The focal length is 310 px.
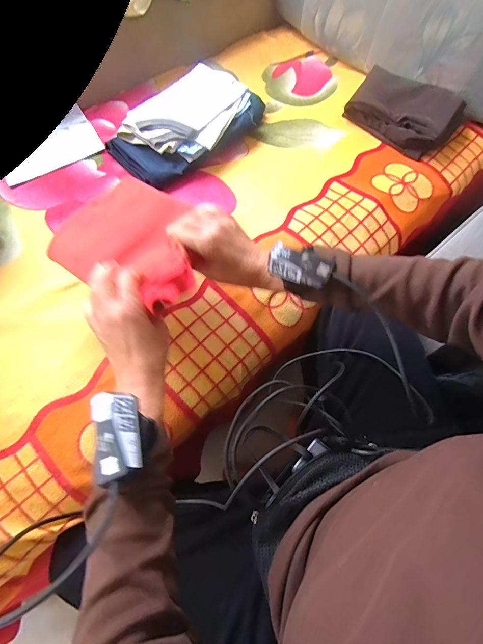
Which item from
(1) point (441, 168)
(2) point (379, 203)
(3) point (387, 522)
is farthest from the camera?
(1) point (441, 168)

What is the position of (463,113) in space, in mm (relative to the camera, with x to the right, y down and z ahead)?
(515, -483, 722)

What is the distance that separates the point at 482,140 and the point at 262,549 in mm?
945

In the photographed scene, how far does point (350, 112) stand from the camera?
755 millimetres

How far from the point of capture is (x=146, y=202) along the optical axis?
0.46 meters

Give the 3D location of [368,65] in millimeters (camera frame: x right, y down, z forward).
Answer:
(341, -689, 836)

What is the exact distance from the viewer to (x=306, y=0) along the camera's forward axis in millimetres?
865

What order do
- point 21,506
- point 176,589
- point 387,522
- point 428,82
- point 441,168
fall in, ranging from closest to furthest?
1. point 387,522
2. point 176,589
3. point 21,506
4. point 441,168
5. point 428,82

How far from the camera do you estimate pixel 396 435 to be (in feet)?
1.43

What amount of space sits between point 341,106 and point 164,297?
787mm

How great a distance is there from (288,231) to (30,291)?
0.47 metres

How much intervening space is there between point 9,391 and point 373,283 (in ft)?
1.73

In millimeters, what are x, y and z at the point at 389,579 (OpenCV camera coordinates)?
(83, 145, 176)

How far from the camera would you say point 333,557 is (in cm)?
23.3

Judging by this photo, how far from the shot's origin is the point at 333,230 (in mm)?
596

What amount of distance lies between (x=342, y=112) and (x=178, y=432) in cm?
83.2

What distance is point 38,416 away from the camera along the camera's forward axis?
1.475 ft

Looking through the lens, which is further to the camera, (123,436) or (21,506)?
(21,506)

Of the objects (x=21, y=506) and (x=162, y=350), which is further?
(x=21, y=506)

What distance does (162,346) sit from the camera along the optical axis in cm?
33.8

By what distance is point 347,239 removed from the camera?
594mm

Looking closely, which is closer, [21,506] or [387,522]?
[387,522]

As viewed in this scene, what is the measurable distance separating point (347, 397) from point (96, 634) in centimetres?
39.5
